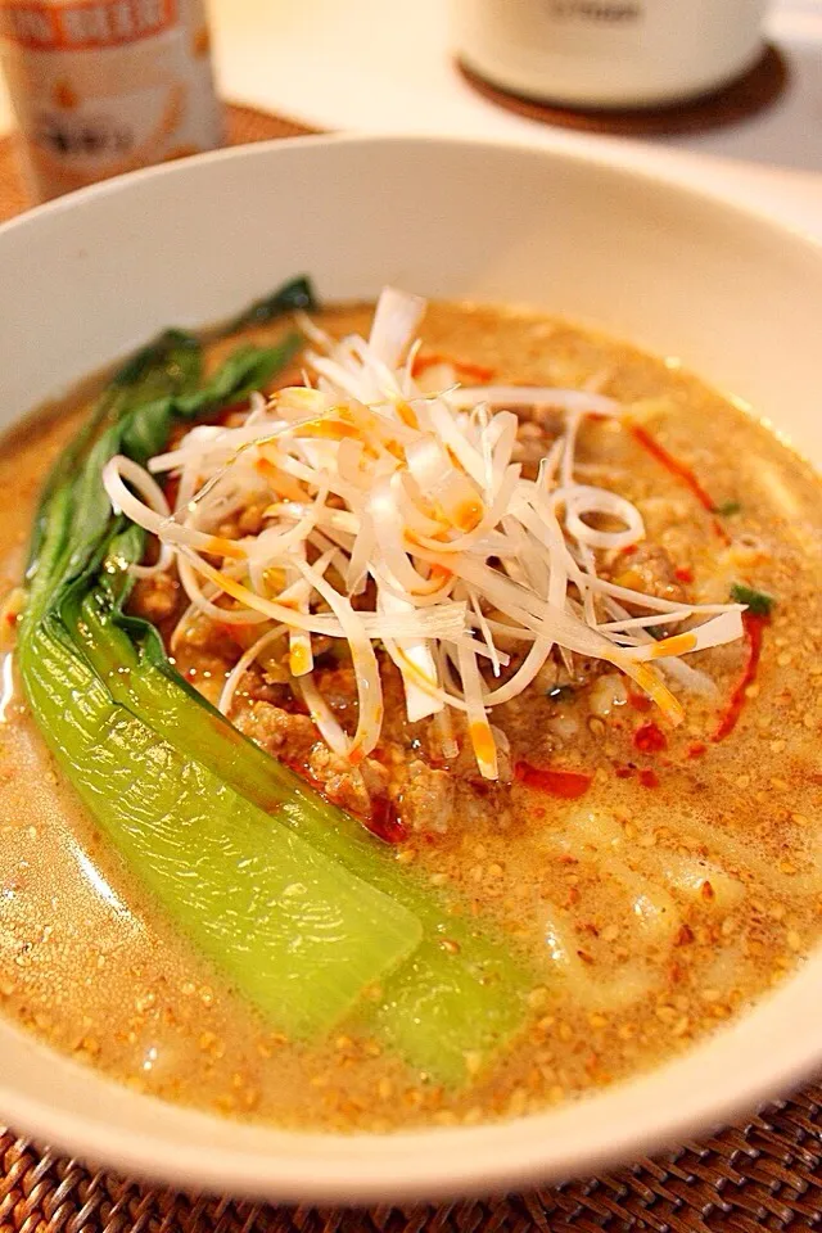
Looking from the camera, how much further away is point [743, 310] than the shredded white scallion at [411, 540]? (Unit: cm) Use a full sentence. The extra depth of point [743, 310] over the shredded white scallion at [411, 540] is 6.0 cm.
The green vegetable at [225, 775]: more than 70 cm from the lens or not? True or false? false
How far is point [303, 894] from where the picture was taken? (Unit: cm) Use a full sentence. As far as I can tell, point [303, 894] is 25.9 cm from the camera.
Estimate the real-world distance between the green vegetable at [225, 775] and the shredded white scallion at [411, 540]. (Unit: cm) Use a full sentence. distance from the green vegetable at [225, 775] to the shredded white scallion at [411, 540] is roughly 4.8 cm
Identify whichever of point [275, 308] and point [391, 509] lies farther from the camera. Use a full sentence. Between point [391, 509] and point [275, 308], the one that lies farther from the camera is point [275, 308].
